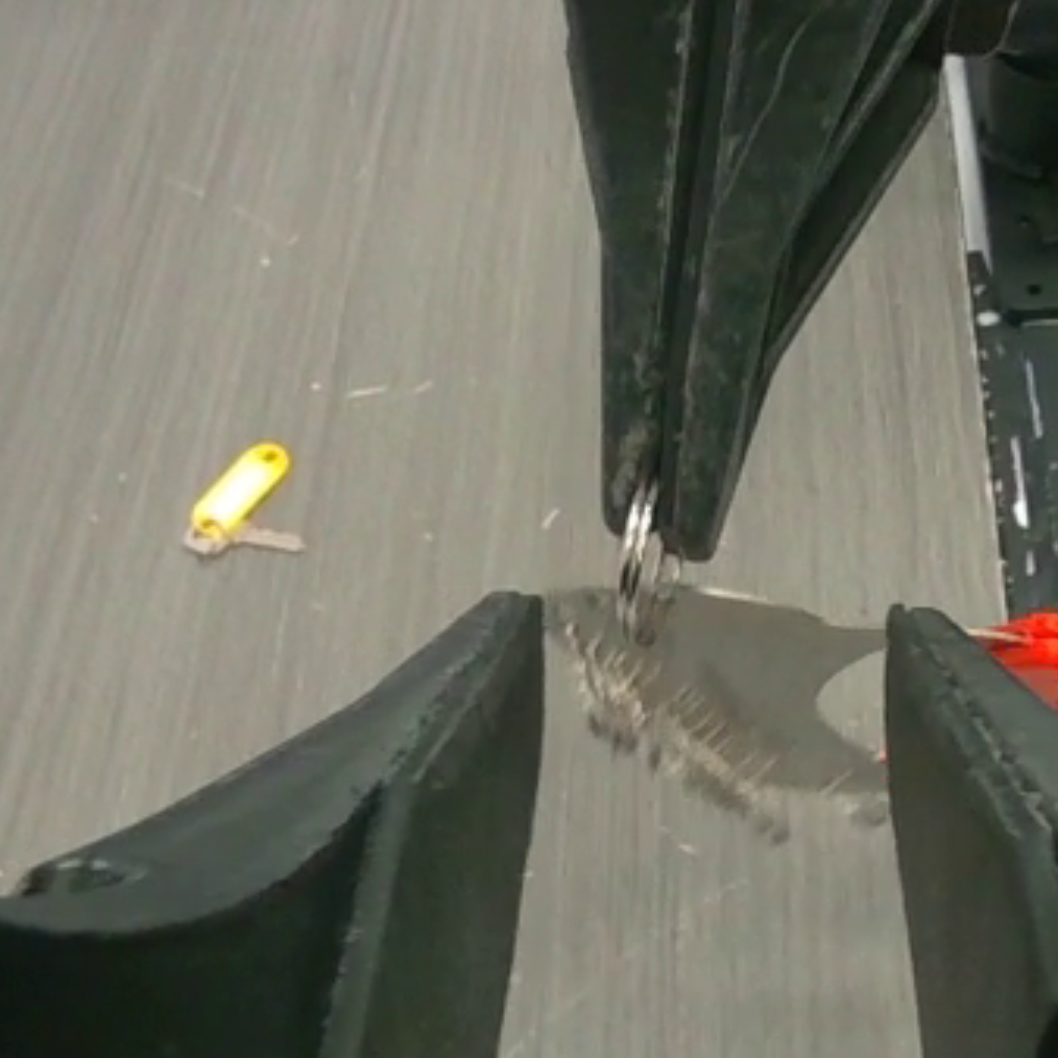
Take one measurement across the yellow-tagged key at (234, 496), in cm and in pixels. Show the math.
True size ≈ 4.8 cm
Endpoints: (203, 535), (276, 446)
Size in pixels = √((276 − 203)² + (535 − 446)²) = 115 px
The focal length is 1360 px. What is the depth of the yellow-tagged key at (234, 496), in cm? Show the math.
Distance from the camera = focal length × true size / size in pixels = 1360 × 4.8 / 115 = 56.8 cm
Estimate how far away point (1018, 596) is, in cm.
50.1
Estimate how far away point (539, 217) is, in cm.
64.4
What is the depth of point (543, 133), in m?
0.678
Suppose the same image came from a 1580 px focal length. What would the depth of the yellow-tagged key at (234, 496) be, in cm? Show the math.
Distance from the camera = focal length × true size / size in pixels = 1580 × 4.8 / 115 = 65.9 cm
